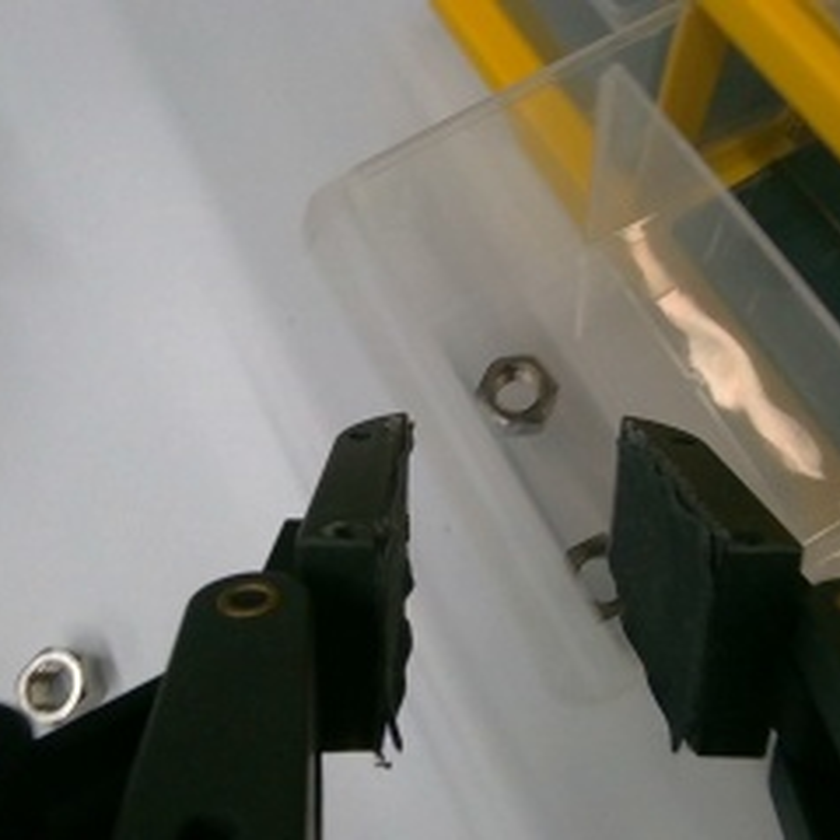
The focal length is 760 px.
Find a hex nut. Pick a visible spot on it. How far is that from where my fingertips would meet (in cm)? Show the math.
Where the fingertips would meet: pixel (496, 464), depth: about 11.2 cm
Hex nut: pixel (512, 372), depth: about 21.5 cm
Forward = object depth - fingertip depth = 21.5 - 11.2 = 10.3 cm
Right of the fingertips: about 1.3 cm
Down from the fingertips: about -2.0 cm
Distance = sqrt(forward^2 + right^2 + down^2) = sqrt(10.3^2 + 1.3^2 + (-2.0)^2) = 10.6 cm
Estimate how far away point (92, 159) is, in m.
0.305
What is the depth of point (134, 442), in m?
0.262
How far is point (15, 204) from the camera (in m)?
0.302
